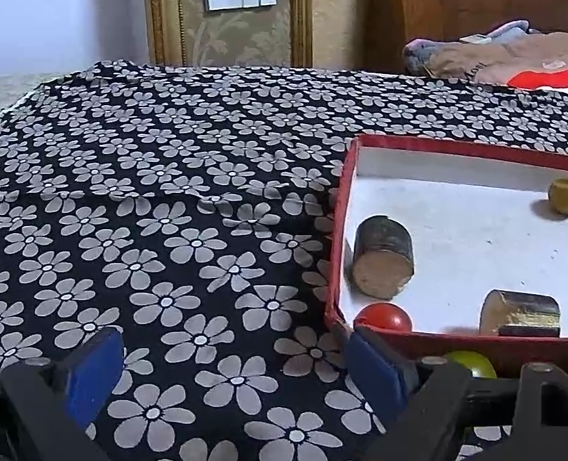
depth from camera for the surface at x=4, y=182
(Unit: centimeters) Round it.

38 centimeters

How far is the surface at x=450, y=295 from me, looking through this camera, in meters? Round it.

0.27 meters

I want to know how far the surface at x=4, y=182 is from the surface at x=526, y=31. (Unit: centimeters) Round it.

177 centimeters

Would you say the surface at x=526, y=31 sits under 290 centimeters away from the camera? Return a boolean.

True

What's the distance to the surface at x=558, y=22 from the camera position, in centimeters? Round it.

175 centimeters

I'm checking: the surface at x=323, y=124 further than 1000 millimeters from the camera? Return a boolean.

False

